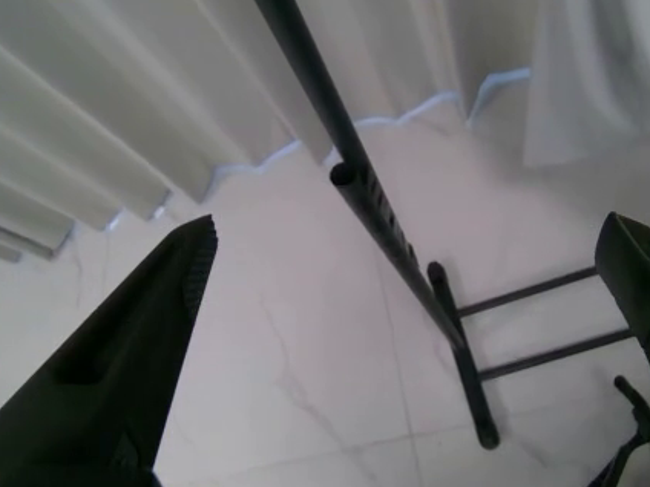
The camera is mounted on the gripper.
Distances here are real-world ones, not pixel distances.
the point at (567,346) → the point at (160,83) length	1.061m
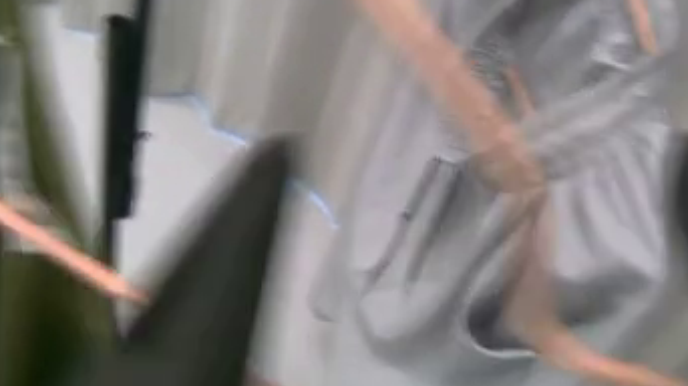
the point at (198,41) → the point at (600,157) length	1.446m
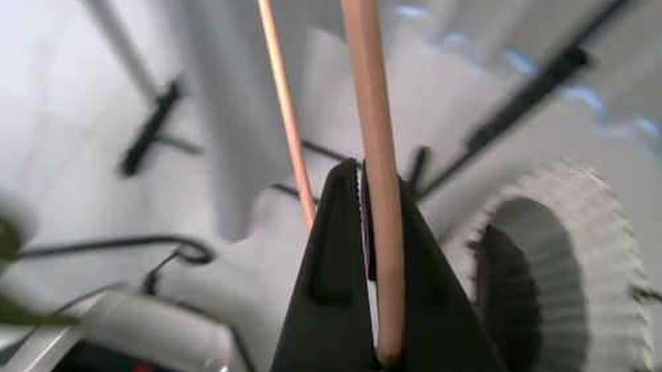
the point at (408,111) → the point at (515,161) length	0.359m
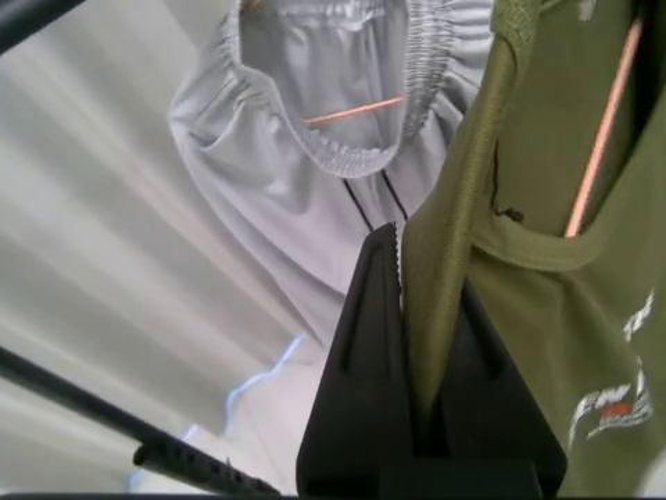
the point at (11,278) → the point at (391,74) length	0.914m
